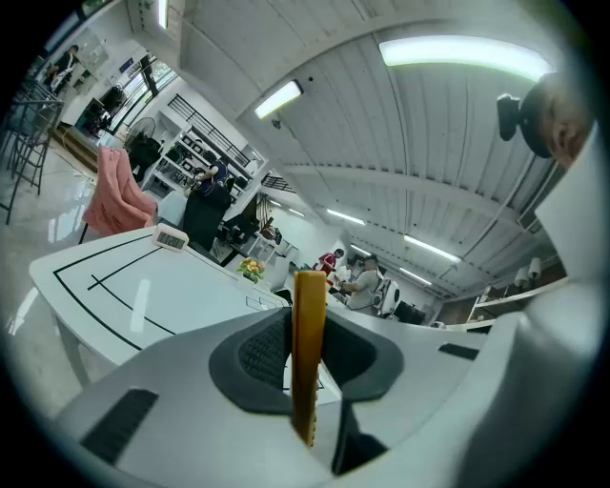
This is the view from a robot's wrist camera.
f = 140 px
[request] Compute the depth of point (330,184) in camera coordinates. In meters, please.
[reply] Depth: 3.548 m.
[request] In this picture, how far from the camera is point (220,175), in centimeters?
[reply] Looks like 178.8 cm.
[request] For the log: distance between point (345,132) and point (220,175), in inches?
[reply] About 77.7 in apart.
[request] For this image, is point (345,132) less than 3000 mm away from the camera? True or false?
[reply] true
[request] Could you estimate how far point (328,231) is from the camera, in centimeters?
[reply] It's 507.7 cm away.
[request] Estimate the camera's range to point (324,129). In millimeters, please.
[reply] Somewhere near 2027 mm.
